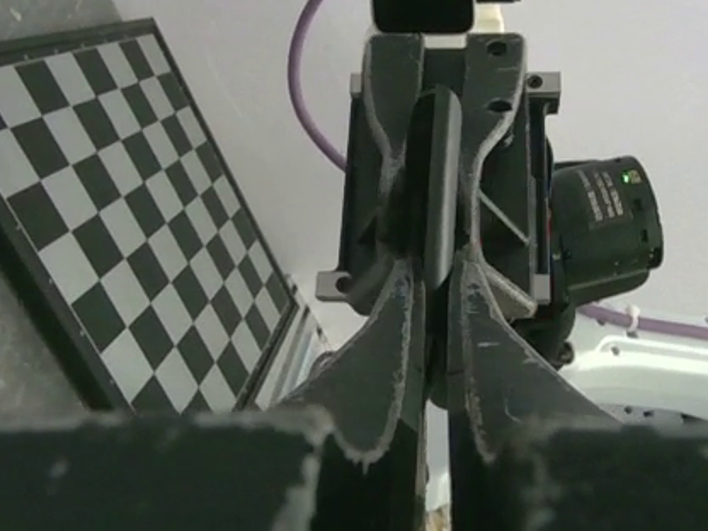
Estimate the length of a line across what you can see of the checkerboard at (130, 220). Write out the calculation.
Real size ≈ 29.4 cm
Edge pixels: (26, 44), (236, 398)
Size in pixels = √((236 - 26)² + (398 - 44)²) = 412 px
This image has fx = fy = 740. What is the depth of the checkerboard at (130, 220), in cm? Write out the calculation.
Distance = focal length · real size / size in pixels = 740 · 29.4 / 412 = 52.8 cm
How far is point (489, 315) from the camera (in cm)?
11.1
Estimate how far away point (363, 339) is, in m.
0.10
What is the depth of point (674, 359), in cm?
43.9
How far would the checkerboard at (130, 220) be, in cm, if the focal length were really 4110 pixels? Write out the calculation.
Distance = focal length · real size / size in pixels = 4110 · 29.4 / 412 = 293.3 cm
